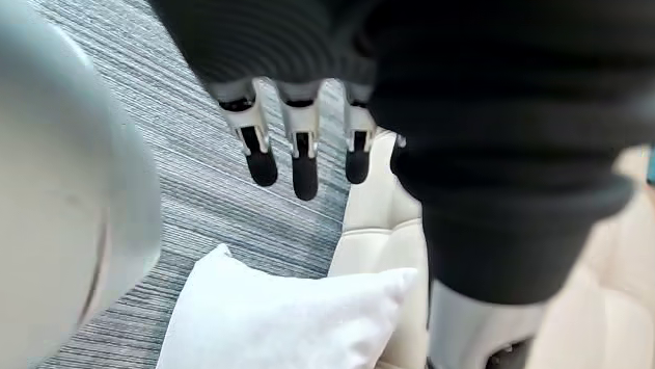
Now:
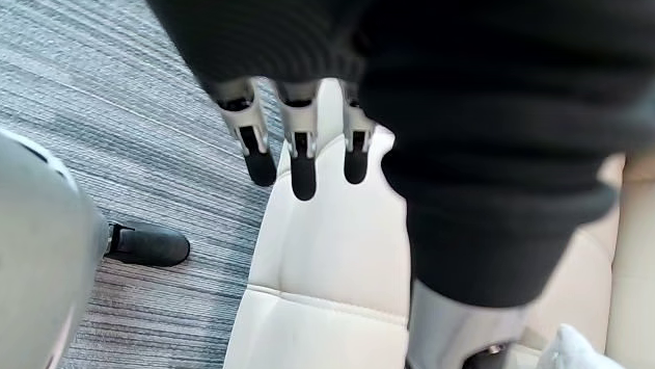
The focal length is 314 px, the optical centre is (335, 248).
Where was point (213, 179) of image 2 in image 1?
[280, 228]
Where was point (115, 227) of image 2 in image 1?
hidden
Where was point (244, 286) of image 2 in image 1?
hidden
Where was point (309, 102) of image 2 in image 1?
on the gripper
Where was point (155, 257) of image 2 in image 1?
hidden
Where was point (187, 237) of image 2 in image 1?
hidden
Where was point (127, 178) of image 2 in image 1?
[210, 230]
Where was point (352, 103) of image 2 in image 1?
on the gripper
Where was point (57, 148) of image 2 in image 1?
hidden
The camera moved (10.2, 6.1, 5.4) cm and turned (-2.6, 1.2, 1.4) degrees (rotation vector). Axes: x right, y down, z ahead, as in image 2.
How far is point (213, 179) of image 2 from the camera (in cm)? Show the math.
Match in image 1: (280, 228)
Lens distortion: small
With the camera's turn undone = (280, 228) rotated by (2.6, -1.2, -1.4) degrees = (272, 215)
Parallax in x = 272 − 213 = 59 px
Pixels from centre = 272 − 335 = -63 px
Depth = (focal length × move right − pixels from centre × move ahead) / parallax = (314 × 10.2 − (-63) × 5.4) / 59 = (3202.8 − (-340.2)) / 59 = 3543 / 59 = 60.1 cm
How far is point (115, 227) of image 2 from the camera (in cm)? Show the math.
Match in image 1: hidden, so can't triangulate
Depth by eye ≈ 48.7 cm
